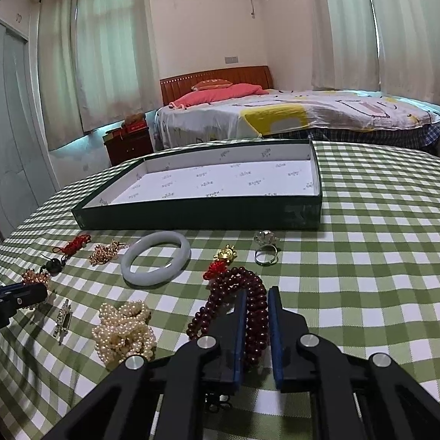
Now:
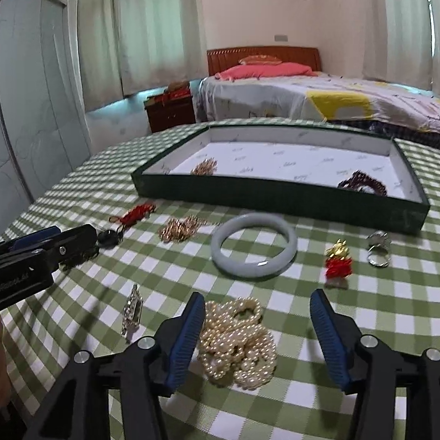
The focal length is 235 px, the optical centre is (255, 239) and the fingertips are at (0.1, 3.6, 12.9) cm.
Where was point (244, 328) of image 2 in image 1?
[127, 323]
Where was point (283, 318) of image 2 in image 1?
[167, 317]
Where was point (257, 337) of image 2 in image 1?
[139, 331]
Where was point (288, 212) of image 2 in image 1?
[193, 227]
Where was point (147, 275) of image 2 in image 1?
[77, 293]
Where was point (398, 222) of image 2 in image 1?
[293, 219]
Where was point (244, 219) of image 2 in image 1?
[149, 238]
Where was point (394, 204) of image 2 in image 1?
[286, 202]
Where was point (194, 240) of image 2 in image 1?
[114, 261]
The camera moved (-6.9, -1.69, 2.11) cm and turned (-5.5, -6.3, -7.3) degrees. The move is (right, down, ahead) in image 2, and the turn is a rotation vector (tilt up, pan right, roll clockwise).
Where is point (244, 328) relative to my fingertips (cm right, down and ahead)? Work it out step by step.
Same point in image 1: (127, 323)
Lens distortion: too large to triangulate
Depth by eye ≈ 12.2 cm
Right of the camera ≈ -0.6 cm
Down from the camera ≈ 4.9 cm
Offset = (right, down, depth) - fingertips = (-0.6, 4.9, 12.2) - (0.1, 3.6, 12.9) = (-0.7, 1.3, -0.7) cm
Would closing now pinch that exact spot? maybe
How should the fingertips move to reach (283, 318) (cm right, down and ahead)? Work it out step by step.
Same point in image 1: (167, 317)
Lens distortion: too large to triangulate
Depth by eye ≈ 14.1 cm
Right of the camera ≈ 1.8 cm
Down from the camera ≈ 5.0 cm
Offset = (right, down, depth) - fingertips = (1.8, 5.0, 14.1) - (0.1, 3.6, 12.9) = (1.7, 1.4, 1.2) cm
Would closing now pinch that exact spot? maybe
